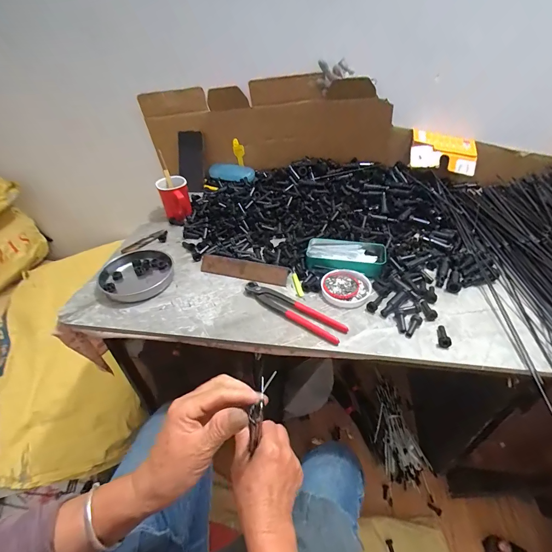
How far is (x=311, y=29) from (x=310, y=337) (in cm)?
60.8

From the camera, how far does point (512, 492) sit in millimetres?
891

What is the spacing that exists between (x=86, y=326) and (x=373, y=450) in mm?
993

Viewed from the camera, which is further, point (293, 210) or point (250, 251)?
point (293, 210)

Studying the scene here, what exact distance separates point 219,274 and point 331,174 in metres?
0.44

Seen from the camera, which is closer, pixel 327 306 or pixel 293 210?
pixel 327 306

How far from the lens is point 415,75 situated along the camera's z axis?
2.690 feet

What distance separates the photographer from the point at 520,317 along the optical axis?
0.53 m

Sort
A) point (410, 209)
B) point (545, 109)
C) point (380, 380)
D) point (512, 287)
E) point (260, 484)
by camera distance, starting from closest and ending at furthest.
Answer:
1. point (260, 484)
2. point (512, 287)
3. point (410, 209)
4. point (545, 109)
5. point (380, 380)

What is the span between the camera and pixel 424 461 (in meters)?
1.02

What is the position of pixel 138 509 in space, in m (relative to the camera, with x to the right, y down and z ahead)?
(-0.122, 0.207, 0.277)

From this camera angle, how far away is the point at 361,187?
0.83m

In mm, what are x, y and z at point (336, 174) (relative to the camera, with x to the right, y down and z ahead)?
(168, -280, 865)

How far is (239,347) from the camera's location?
523 millimetres

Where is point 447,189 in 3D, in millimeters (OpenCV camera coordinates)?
(465, -235, 849)

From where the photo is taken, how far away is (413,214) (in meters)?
0.74

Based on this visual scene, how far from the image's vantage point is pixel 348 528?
0.48m

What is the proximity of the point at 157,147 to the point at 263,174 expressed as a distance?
423mm

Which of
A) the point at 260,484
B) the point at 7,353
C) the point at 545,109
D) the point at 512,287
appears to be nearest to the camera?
the point at 260,484

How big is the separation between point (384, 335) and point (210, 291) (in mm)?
332

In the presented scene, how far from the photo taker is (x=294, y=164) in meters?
0.91

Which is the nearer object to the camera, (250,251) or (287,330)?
(287,330)

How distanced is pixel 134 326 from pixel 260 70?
0.62 m
